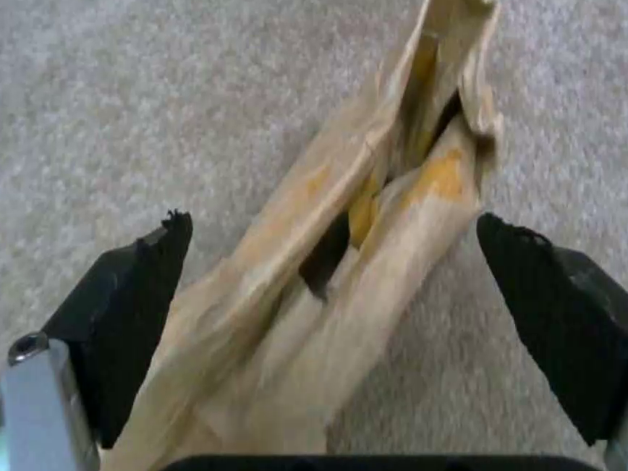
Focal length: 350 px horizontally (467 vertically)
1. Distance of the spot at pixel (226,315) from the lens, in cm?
11.7
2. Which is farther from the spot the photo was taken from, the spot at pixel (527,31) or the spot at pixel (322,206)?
spot at pixel (527,31)
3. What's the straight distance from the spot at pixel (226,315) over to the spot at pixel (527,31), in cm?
17.8
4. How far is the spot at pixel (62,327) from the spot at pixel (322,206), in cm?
7.5
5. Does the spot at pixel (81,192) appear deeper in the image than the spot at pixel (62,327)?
Yes.
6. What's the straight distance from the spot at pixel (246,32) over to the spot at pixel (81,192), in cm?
9.7
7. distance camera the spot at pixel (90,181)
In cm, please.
15.9
